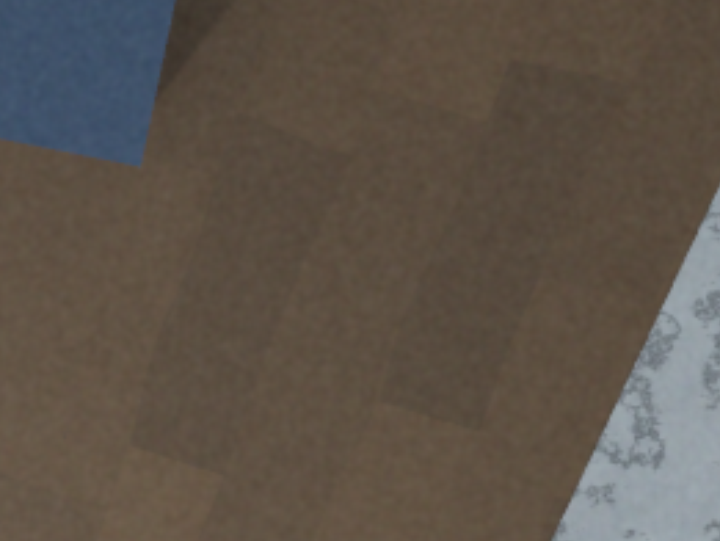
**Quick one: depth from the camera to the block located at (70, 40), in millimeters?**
~307 mm

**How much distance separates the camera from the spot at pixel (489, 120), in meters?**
~0.368 m

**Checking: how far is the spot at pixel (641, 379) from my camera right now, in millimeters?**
~1386 mm

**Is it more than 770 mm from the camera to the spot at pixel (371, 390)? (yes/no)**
no

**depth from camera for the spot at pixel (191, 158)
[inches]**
~14.3 in

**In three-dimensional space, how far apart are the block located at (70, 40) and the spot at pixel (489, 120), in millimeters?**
~113 mm

